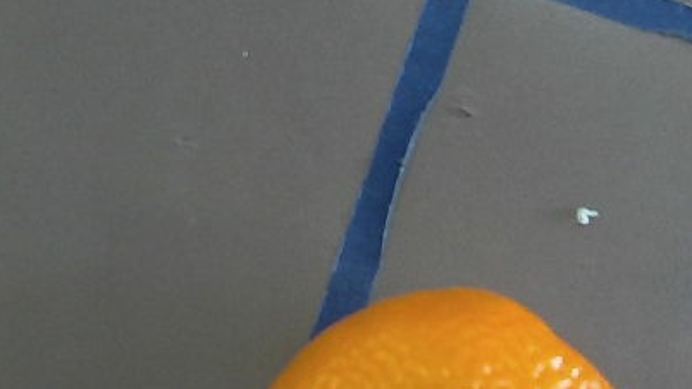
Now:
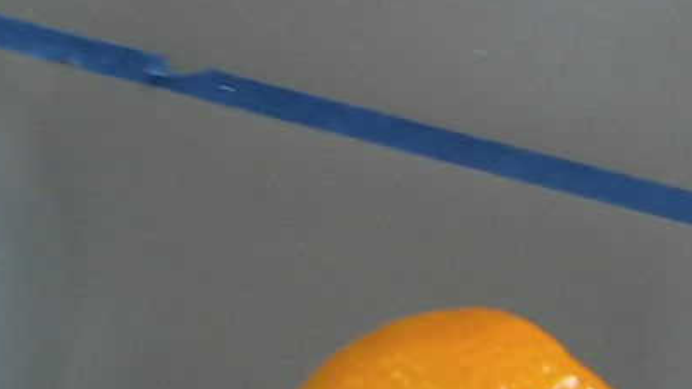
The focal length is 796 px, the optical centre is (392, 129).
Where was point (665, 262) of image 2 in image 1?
out of view
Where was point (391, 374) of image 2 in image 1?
moved
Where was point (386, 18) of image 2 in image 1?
out of view
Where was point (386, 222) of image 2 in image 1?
out of view
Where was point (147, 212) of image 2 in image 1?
out of view
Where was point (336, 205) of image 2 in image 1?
out of view
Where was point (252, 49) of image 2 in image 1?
out of view
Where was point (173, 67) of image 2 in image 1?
out of view
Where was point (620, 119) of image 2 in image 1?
out of view
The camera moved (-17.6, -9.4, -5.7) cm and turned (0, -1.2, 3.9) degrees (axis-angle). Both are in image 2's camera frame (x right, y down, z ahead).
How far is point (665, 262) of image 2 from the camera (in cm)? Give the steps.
In image 1: out of view, so can't triangulate
Estimated depth: about 24.1 cm
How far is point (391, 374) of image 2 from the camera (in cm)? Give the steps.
In image 1: it moved, so can't triangulate
Estimated depth: about 14.8 cm
